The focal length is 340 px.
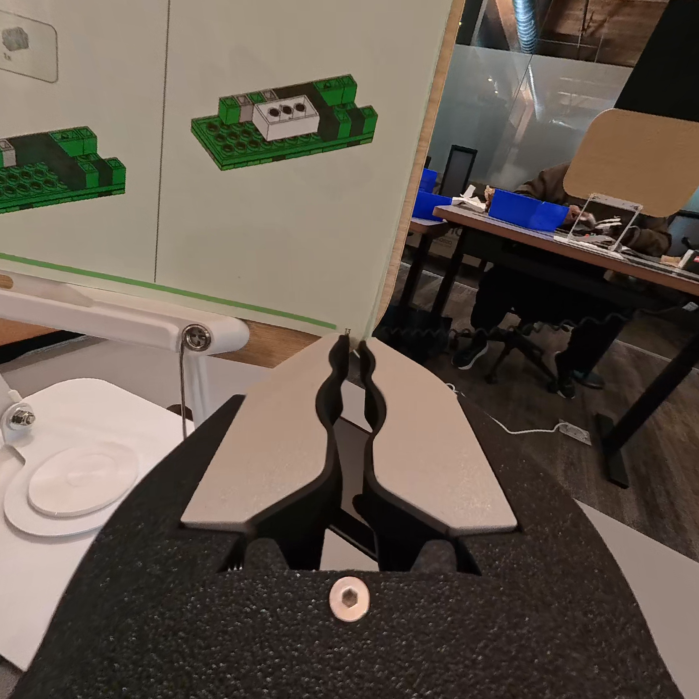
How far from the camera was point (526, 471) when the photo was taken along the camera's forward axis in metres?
0.072

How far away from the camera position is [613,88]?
2578 mm

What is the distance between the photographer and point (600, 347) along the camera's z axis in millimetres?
1681

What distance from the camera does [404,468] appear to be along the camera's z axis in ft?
0.239

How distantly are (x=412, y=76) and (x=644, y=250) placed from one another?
1.736m

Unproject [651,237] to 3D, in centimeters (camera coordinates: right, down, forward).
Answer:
(120.5, -44.1, 136.2)

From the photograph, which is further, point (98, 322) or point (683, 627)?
point (683, 627)

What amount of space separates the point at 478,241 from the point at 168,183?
135.8 centimetres

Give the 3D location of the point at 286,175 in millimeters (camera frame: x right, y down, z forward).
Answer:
(-25, -68, 138)

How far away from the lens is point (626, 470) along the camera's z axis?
4.997ft

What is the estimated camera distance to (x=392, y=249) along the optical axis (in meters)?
0.148

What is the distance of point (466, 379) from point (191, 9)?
1947 mm

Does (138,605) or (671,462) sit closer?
(138,605)

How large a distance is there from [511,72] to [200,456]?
12.501 ft

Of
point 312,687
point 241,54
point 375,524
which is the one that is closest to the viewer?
point 312,687

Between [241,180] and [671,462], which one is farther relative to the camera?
[671,462]

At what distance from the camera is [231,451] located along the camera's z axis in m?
0.077

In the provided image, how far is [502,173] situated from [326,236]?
3.574m

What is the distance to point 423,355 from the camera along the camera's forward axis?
1931 mm

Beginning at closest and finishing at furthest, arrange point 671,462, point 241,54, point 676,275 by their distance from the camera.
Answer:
point 241,54
point 676,275
point 671,462

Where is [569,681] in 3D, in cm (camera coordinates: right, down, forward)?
(2.7, 4.1, 4.0)

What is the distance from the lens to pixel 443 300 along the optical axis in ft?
5.826

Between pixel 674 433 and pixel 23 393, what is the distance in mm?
2709
